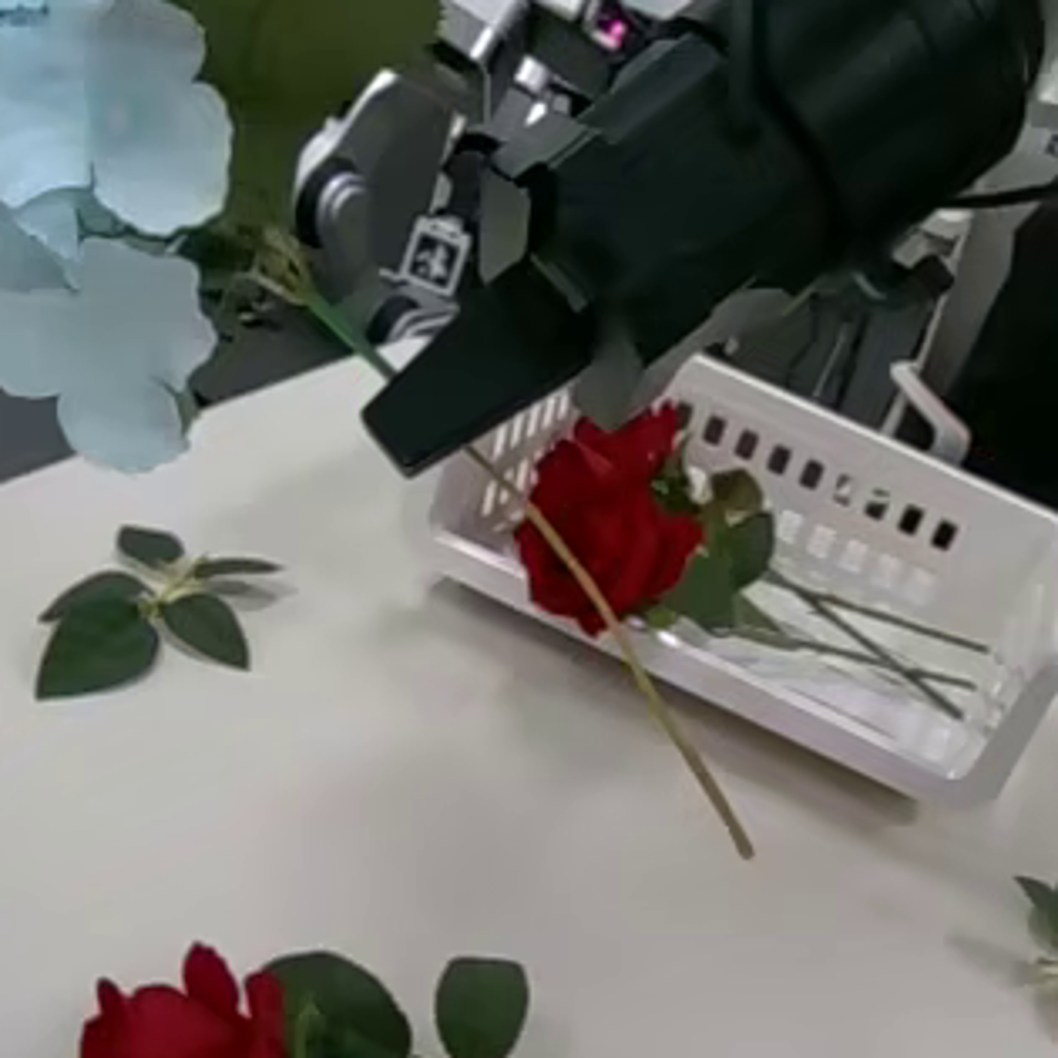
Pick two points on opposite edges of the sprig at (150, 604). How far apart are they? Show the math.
Actual size ≈ 10.9 cm
Opposite edges: (43, 621), (252, 588)
Size in pixels = sqrt((252 - 43)^2 + (621 - 588)^2) = 212 px
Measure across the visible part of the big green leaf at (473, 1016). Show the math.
Actual size ≈ 3.0 cm
Opposite edges: (438, 1016), (525, 1016)
Size in pixels = 525 - 438 = 87 px
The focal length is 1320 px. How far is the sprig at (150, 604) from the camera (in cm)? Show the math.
Distance from the camera = focal length * actual size / size in pixels = 1320 * 10.9 / 212 = 67.9 cm
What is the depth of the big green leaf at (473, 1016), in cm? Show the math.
Distance from the camera = focal length * actual size / size in pixels = 1320 * 3.0 / 87 = 45.5 cm
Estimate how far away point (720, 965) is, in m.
0.58
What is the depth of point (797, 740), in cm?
71.6
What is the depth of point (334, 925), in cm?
52.1
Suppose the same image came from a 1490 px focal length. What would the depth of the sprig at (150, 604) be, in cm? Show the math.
Distance from the camera = focal length * actual size / size in pixels = 1490 * 10.9 / 212 = 76.6 cm
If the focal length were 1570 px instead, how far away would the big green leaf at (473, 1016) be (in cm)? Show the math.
Distance from the camera = focal length * actual size / size in pixels = 1570 * 3.0 / 87 = 54.1 cm
